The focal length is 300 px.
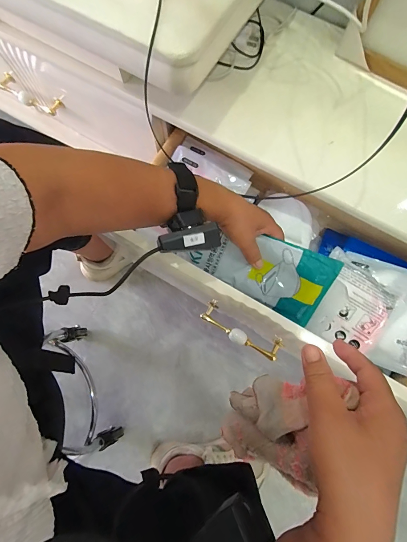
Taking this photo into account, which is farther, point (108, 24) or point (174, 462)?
point (174, 462)

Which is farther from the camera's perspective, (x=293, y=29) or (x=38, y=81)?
(x=38, y=81)

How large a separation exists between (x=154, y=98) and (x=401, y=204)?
0.412m

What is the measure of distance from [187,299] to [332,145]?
0.462m

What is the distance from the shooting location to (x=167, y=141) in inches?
21.36

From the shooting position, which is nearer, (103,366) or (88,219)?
(88,219)

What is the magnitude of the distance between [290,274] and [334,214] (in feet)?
0.593

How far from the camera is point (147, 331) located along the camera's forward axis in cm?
74.6

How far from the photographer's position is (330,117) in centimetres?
47.2

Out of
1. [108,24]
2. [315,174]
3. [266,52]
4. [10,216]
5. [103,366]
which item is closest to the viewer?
[10,216]

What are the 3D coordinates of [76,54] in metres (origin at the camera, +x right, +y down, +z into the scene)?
(-0.201, -0.343, 0.477)

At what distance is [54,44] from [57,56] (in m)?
0.017

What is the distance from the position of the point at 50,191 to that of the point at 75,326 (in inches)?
20.97

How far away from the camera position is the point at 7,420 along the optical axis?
22.1cm

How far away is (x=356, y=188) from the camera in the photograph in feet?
1.476

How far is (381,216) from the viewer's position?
0.448 metres

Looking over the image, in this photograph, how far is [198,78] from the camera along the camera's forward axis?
1.214ft

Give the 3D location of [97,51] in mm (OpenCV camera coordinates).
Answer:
(-135, -280, 384)

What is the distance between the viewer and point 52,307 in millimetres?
749

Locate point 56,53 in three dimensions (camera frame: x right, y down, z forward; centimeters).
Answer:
(-23.9, -35.4, 49.1)

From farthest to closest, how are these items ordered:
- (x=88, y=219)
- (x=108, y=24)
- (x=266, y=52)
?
1. (x=266, y=52)
2. (x=108, y=24)
3. (x=88, y=219)

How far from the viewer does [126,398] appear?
722 mm

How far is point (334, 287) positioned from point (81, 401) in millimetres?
615
